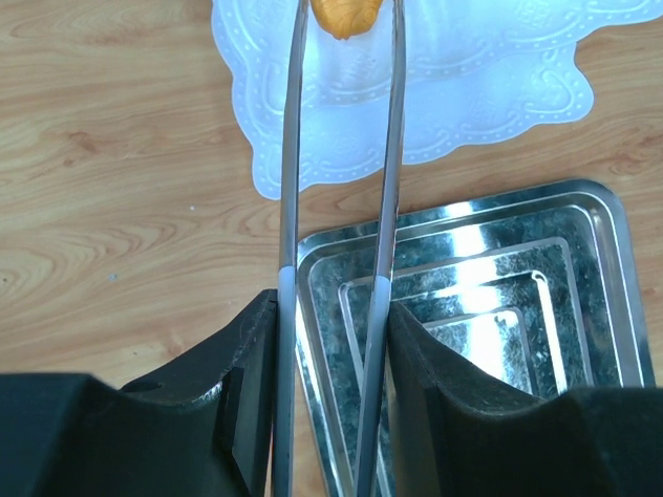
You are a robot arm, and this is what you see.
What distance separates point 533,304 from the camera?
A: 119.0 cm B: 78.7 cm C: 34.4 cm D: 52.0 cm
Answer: C
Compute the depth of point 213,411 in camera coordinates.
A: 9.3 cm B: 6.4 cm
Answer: B
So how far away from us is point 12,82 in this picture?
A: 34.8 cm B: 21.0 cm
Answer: A
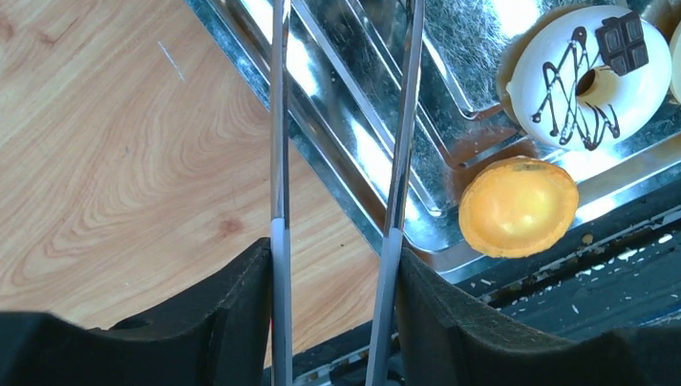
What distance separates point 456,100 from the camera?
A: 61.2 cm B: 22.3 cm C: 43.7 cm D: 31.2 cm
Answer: B
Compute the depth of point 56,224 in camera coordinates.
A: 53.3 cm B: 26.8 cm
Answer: B
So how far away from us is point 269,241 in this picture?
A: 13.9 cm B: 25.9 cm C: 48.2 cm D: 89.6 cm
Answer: A
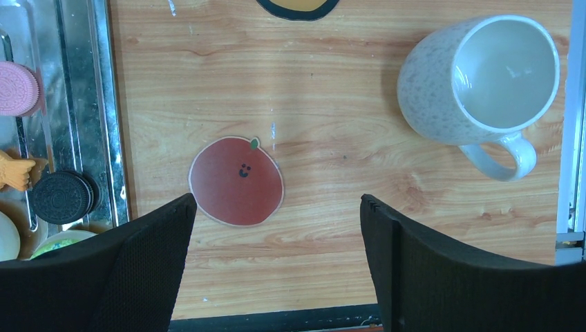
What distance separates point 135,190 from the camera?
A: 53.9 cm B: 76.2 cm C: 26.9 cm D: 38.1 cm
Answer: C
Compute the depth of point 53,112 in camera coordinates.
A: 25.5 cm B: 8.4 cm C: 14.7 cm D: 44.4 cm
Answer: A
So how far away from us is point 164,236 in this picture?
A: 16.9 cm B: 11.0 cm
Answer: B
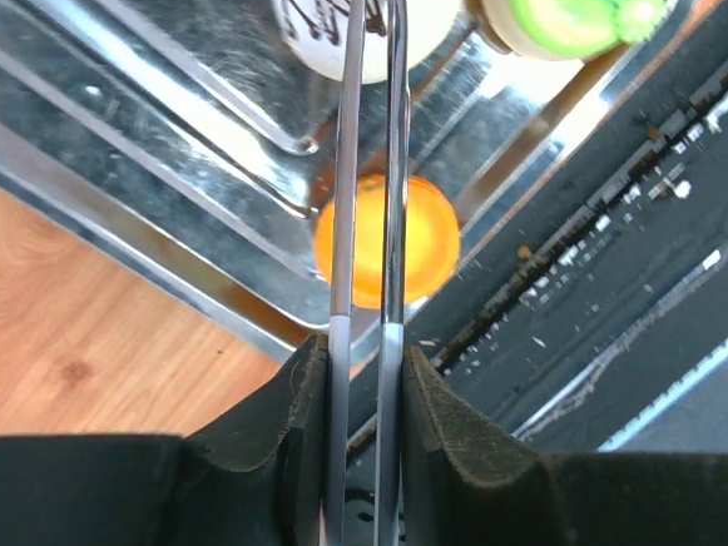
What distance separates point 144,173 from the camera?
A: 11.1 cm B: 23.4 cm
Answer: B
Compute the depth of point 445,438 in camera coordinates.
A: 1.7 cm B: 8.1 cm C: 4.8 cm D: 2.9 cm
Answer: B
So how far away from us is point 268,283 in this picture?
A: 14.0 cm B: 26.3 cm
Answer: B
